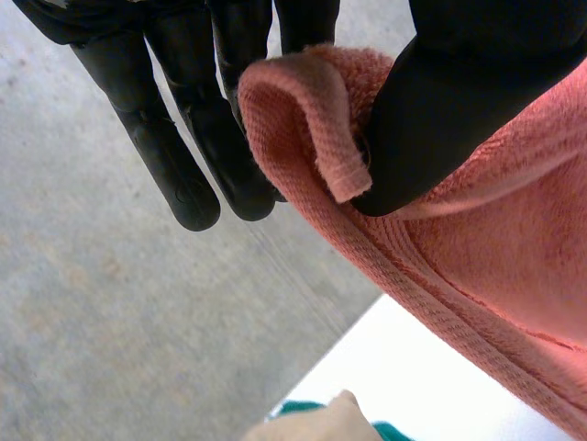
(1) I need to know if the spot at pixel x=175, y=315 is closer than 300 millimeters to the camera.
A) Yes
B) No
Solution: B
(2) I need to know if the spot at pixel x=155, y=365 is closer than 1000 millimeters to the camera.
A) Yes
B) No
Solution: A
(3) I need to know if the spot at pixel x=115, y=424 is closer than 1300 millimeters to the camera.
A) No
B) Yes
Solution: B
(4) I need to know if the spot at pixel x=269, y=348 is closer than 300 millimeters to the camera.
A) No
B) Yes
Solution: A
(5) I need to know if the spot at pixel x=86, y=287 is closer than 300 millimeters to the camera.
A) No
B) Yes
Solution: A
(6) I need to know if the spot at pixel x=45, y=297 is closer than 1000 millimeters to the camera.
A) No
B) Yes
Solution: B
